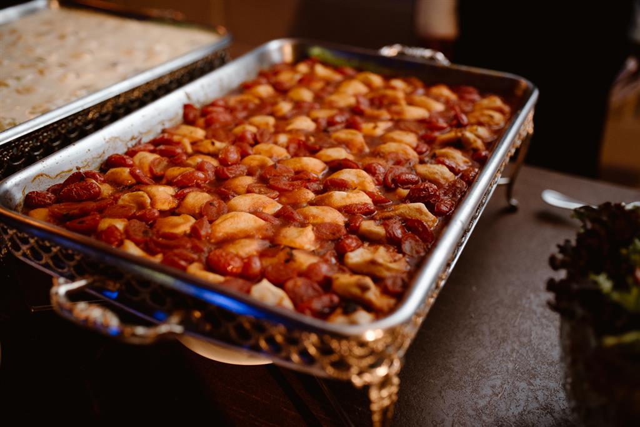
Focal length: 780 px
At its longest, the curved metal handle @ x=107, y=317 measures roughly 4.2 inches.
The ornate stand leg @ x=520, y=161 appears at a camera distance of 36.9 inches.
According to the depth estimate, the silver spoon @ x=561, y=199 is 38.4 inches from the camera.
